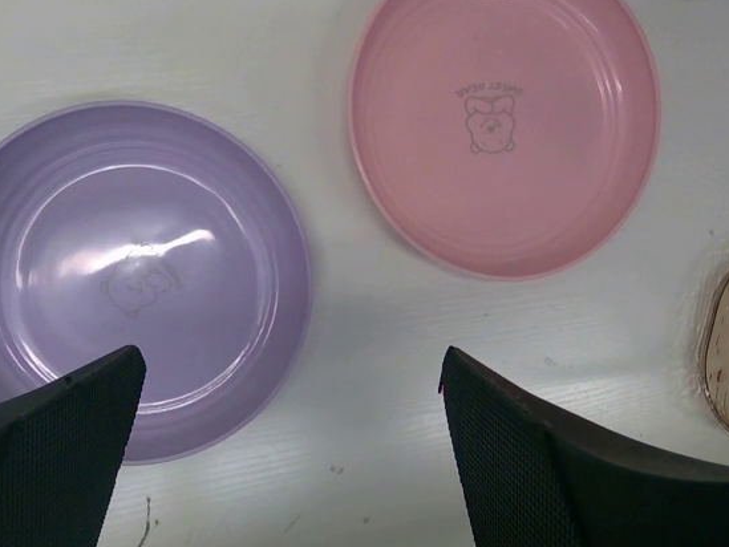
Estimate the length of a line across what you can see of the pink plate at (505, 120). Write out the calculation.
True size ≈ 20.3 cm
Edges: (351, 126), (659, 126)
Size in the image = 659 - 351 = 308 px
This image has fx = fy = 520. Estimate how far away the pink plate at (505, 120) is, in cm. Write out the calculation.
Distance from the camera = focal length · true size / size in the image = 520 · 20.3 / 308 = 34.3 cm
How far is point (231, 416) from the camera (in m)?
0.313
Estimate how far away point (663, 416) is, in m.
0.364
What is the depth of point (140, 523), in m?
0.316
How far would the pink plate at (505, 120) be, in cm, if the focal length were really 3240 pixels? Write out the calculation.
Distance from the camera = focal length · true size / size in the image = 3240 · 20.3 / 308 = 213.5 cm
